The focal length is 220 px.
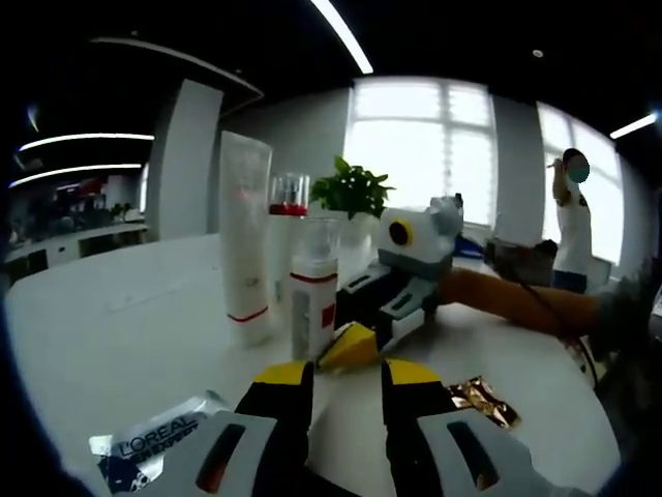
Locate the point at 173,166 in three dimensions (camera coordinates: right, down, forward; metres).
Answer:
(-1.909, -1.084, 1.761)

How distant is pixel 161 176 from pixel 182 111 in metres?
0.839

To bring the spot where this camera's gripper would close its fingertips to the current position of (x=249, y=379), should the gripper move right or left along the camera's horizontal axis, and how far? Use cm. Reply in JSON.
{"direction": "left", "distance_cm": 7.0}

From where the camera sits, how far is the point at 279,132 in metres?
2.553

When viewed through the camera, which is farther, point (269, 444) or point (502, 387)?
point (502, 387)

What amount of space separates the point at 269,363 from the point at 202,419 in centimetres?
8.2

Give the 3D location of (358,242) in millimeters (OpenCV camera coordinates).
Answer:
(67, -78, 890)

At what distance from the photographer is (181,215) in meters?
2.029

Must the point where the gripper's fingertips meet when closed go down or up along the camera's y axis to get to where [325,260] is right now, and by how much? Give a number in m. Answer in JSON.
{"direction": "up", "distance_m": 0.051}

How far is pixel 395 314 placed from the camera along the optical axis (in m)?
0.175

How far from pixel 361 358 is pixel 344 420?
54 millimetres

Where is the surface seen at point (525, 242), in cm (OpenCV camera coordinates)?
(197.6, -20.6, 173.7)

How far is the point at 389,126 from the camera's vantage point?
2.105 metres

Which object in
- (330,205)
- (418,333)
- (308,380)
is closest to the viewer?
(308,380)

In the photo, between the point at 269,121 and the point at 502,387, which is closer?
the point at 502,387

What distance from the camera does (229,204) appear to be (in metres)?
0.149

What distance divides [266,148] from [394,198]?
2250 millimetres

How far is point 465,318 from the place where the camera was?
0.277 meters

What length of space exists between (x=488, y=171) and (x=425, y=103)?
1.046 m

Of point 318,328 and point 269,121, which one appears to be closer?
point 318,328

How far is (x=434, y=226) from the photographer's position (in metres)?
0.189

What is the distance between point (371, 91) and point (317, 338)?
9.467 feet

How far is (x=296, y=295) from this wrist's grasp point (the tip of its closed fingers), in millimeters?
48

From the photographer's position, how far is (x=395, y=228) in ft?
0.679

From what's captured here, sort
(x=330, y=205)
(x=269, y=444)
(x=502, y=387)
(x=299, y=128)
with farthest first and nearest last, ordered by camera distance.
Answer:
1. (x=299, y=128)
2. (x=330, y=205)
3. (x=502, y=387)
4. (x=269, y=444)

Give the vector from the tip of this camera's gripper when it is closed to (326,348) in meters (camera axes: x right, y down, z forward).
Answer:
(-0.010, 0.018, 0.040)

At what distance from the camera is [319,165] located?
2.432 m
